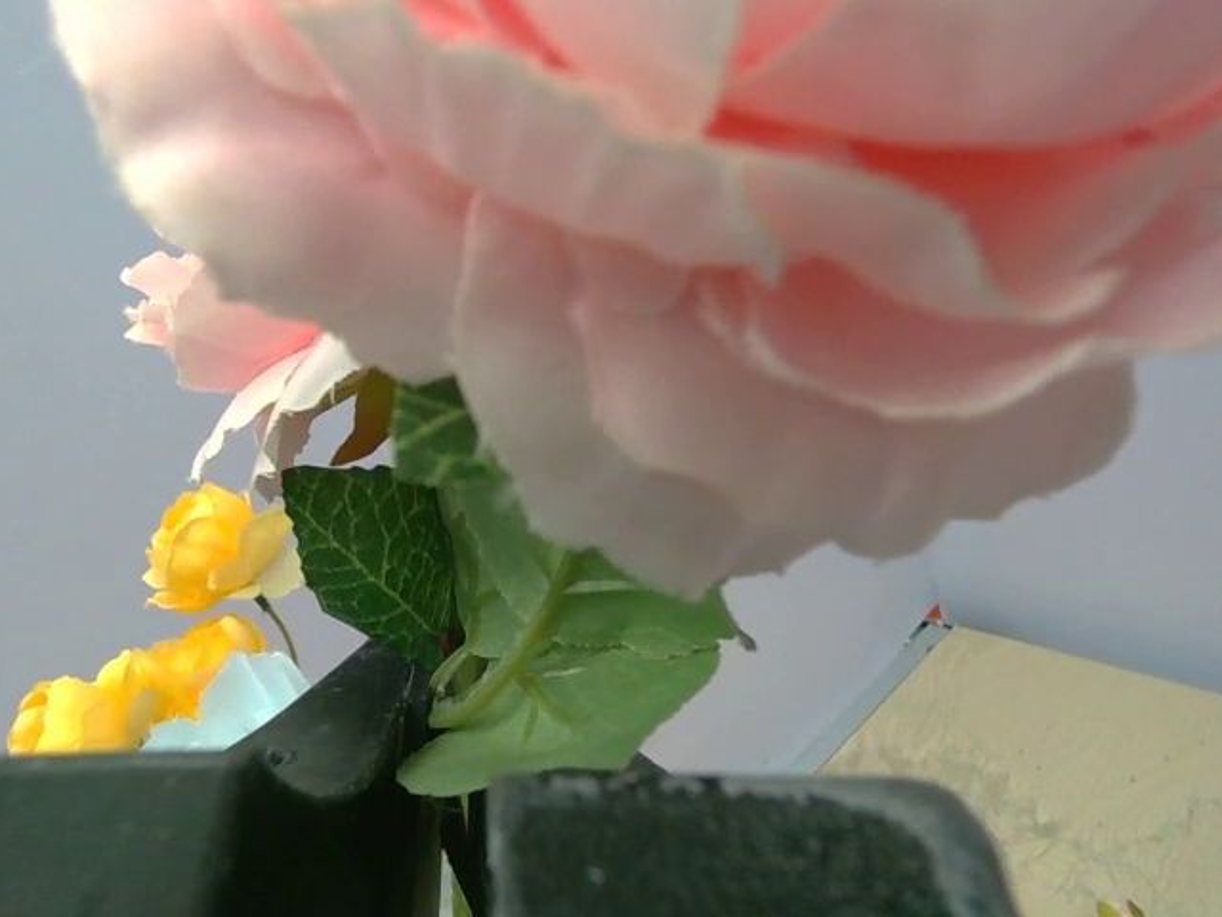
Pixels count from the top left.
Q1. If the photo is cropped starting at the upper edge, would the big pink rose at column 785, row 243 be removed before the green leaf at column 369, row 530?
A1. yes

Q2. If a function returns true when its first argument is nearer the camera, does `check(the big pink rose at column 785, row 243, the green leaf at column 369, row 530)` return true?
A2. yes

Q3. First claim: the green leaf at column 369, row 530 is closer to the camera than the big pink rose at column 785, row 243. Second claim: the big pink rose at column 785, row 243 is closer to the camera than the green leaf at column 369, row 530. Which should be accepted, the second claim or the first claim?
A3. the second claim

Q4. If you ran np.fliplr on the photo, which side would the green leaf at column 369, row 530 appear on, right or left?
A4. right

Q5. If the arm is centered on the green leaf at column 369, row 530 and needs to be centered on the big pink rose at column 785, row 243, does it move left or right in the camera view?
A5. right

